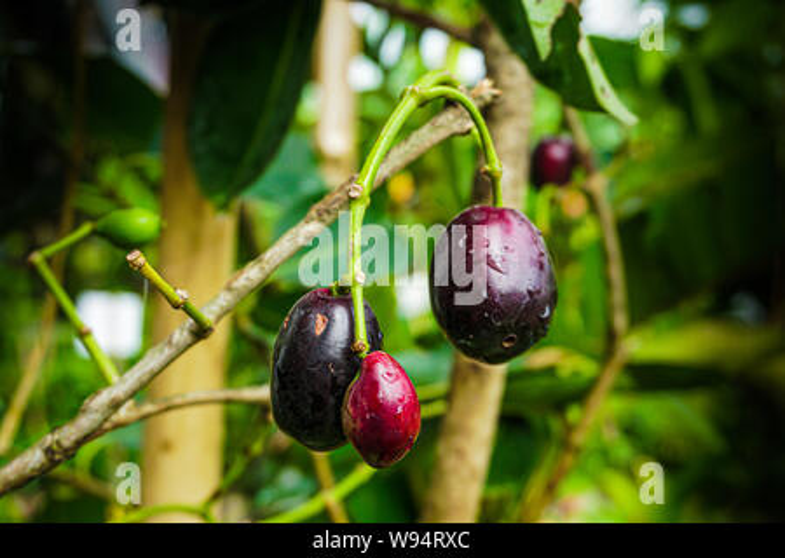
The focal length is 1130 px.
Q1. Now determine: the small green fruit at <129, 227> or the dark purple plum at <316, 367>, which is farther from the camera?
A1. The small green fruit is the farther one.

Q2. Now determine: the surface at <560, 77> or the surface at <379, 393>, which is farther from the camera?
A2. The surface at <560, 77> is the farther one.

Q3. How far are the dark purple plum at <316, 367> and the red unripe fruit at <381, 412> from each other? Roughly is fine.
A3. Somewhere around 17 millimeters.

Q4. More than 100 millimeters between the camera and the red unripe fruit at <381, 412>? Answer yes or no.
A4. Yes.

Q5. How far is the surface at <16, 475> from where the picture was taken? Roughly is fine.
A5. 191 millimeters.

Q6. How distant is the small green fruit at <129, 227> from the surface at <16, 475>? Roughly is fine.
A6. Roughly 53 millimeters.

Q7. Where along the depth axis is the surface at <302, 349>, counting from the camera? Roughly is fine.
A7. About 188 millimeters.

